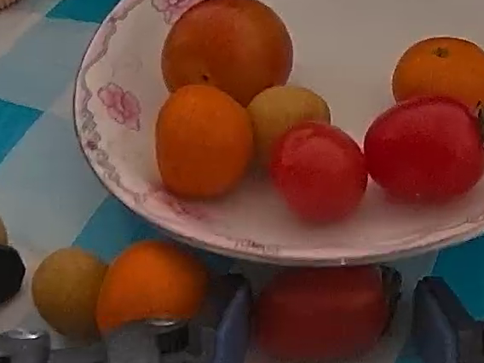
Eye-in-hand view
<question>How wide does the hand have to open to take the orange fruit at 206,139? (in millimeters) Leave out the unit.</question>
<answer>29</answer>
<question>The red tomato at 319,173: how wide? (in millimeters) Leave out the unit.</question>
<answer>25</answer>
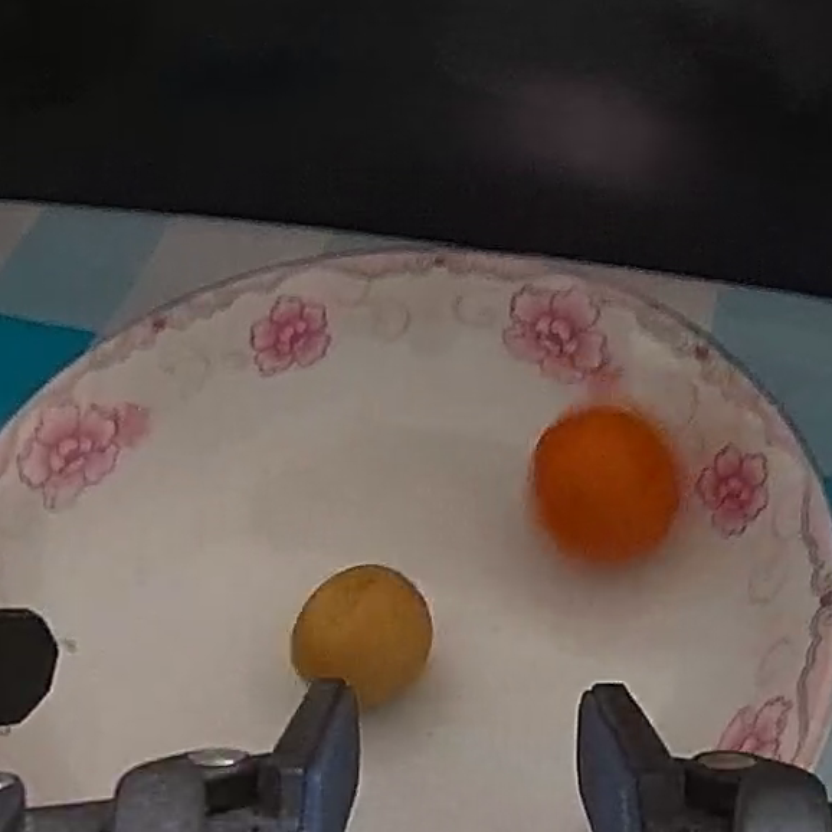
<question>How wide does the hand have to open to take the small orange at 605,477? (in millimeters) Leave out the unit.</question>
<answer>31</answer>
